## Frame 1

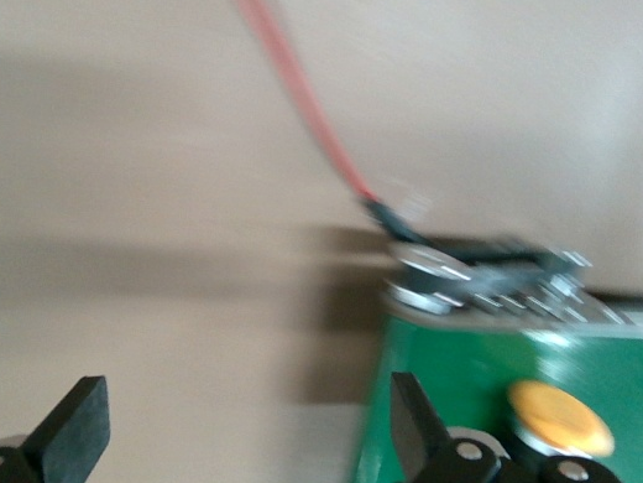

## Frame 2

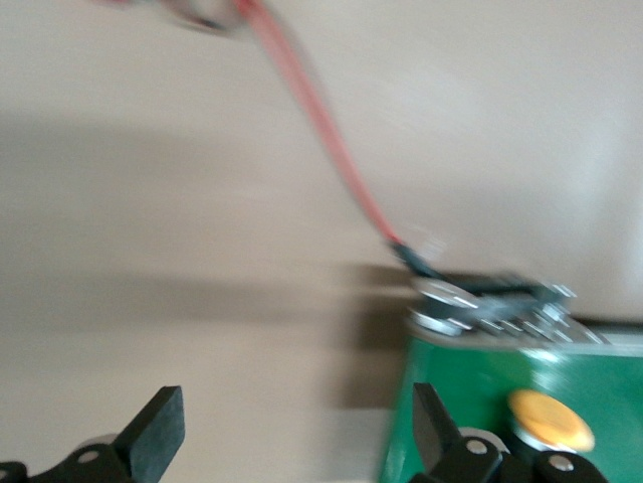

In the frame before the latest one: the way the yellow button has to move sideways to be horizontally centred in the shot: left.
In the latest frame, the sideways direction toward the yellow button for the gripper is right.
